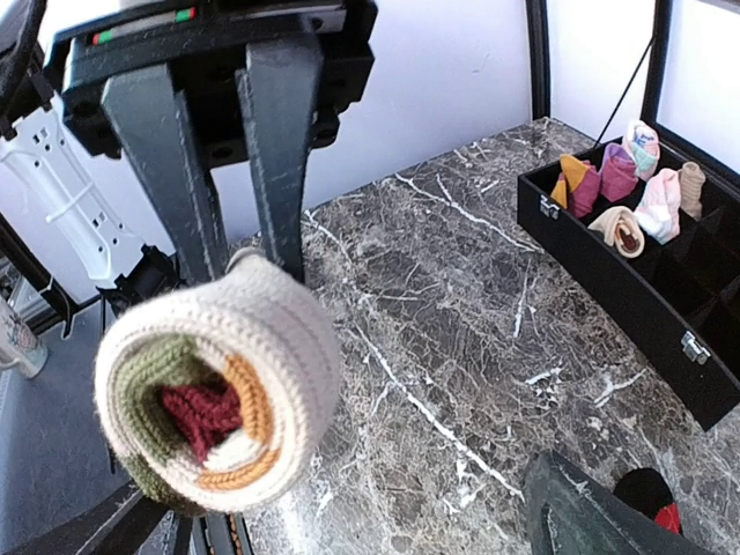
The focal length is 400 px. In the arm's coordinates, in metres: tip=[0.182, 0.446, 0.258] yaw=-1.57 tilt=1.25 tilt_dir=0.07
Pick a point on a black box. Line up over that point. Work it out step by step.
Black box: pixel (689, 332)
Going straight down, the gripper lands at: (360, 479)
Gap right in the image ≈ 0.248 m
Gap up in the image ≈ 0.118 m
Image right, in the arm's axes = (cos(yaw), sin(yaw)) = (cos(-1.57), sin(-1.57)) = (0.001, -1.000)
Image up, in the arm's axes = (-sin(yaw), cos(yaw)) = (1.000, 0.001)
Move = gap right · image right + gap up · image up = 0.248 · (0.001, -1.000) + 0.118 · (1.000, 0.001) = (0.118, -0.248) m
Target = tip + move = (0.182, 0.446) + (0.118, -0.248) = (0.300, 0.198) m
Distance to move = √(0.118² + (-0.248)²) = 0.275 m
Lined up before moving (within 0.02 m)? 0.275 ≥ 0.02, so no
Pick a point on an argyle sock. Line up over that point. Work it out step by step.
Argyle sock: pixel (579, 182)
Going straight down, the gripper lands at: (360, 479)
Gap right in the image ≈ 0.233 m
Gap up in the image ≈ 0.348 m
Image right, in the arm's axes = (cos(yaw), sin(yaw)) = (cos(-1.57), sin(-1.57)) = (0.001, -1.000)
Image up, in the arm's axes = (-sin(yaw), cos(yaw)) = (1.000, 0.001)
Move = gap right · image right + gap up · image up = 0.233 · (0.001, -1.000) + 0.348 · (1.000, 0.001) = (0.348, -0.233) m
Target = tip + move = (0.182, 0.446) + (0.348, -0.233) = (0.530, 0.213) m
Distance to move = √(0.348² + (-0.233)²) = 0.419 m
Lined up before moving (within 0.02 m)? 0.419 ≥ 0.02, so no
